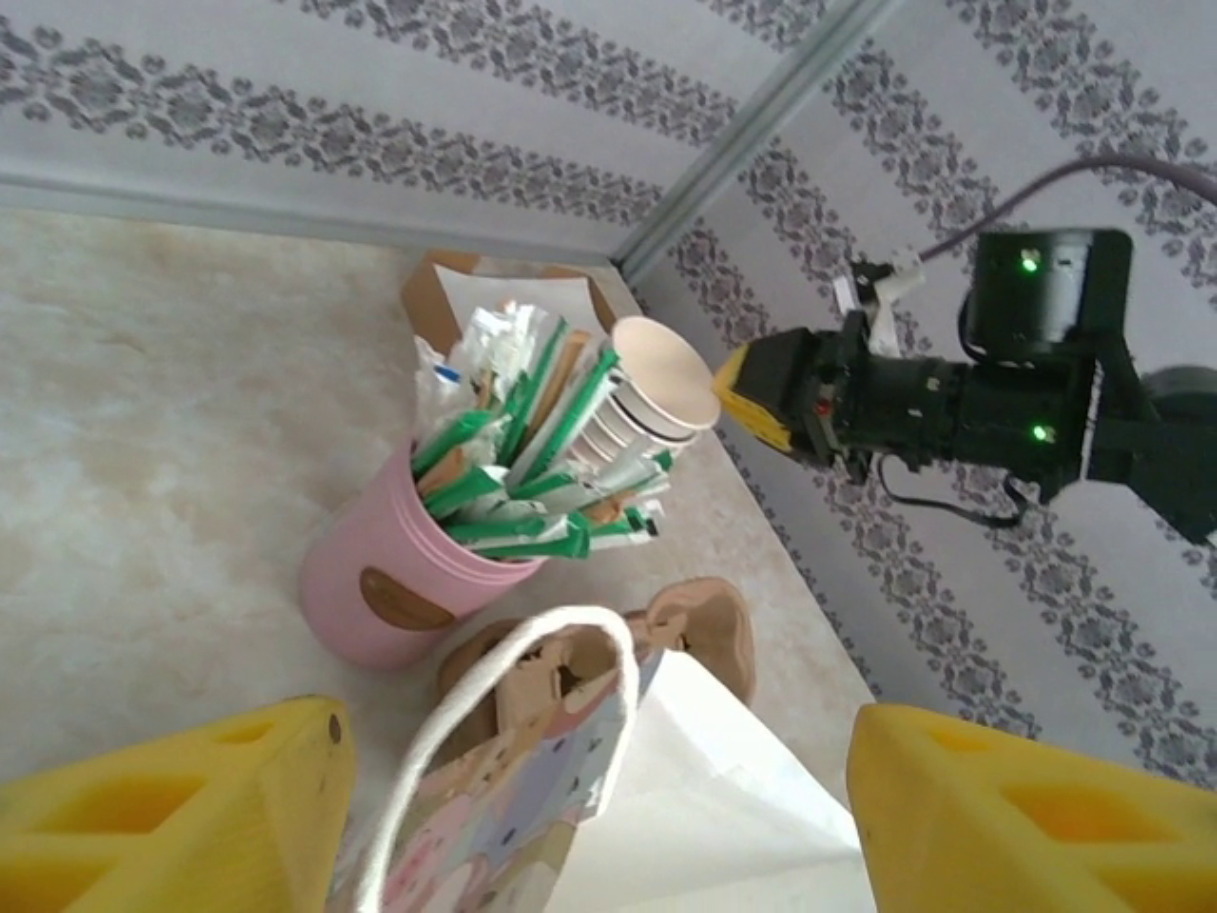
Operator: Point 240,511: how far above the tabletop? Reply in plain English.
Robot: It's 0.0 in up.
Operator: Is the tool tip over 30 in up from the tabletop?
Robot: Nope
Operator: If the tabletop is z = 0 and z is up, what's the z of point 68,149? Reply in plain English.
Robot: Its height is 0.7 in.
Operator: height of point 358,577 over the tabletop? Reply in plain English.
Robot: Its height is 3.0 in.
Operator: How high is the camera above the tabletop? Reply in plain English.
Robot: The camera is at 17.5 in.
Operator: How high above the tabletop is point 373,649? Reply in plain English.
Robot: It's 1.1 in up.
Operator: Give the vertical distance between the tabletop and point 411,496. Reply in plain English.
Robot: Its height is 5.9 in.
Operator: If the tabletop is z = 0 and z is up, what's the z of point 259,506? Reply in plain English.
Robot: Its height is 0.0 in.
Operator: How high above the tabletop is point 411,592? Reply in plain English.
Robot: Its height is 4.0 in.
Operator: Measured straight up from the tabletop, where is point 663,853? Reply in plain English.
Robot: Its height is 6.9 in.
